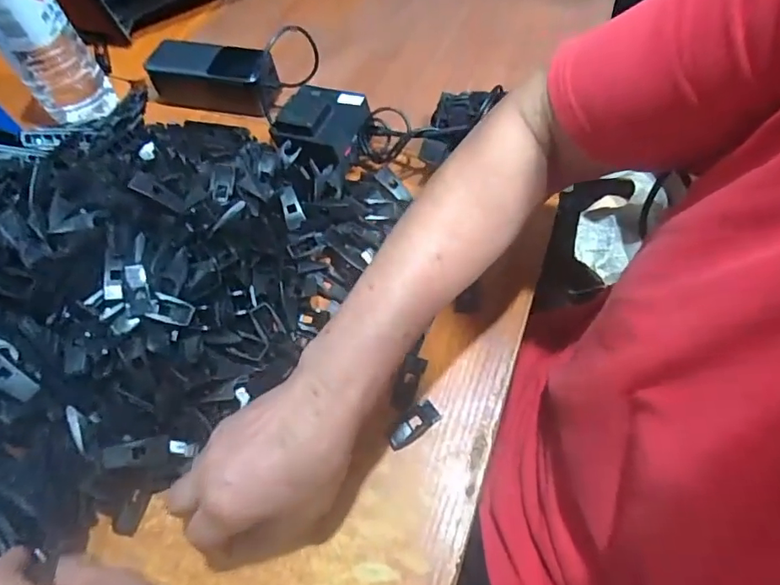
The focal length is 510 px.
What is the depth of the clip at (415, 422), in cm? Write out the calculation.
Opposite edges: (390, 447), (435, 406)
Physical size: about 4.5 cm
Size in pixels = sqrt((435 - 390)^2 + (447 - 406)^2) = 61 px
Distance = focal length * physical size / size in pixels = 510 * 4.5 / 61 = 37.6 cm
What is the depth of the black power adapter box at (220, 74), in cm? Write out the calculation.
Opposite edges: (145, 70), (281, 86)
Physical size: about 15.2 cm
Size in pixels = sqrt((281 - 145)^2 + (86 - 70)^2) = 137 px
Distance = focal length * physical size / size in pixels = 510 * 15.2 / 137 = 56.6 cm
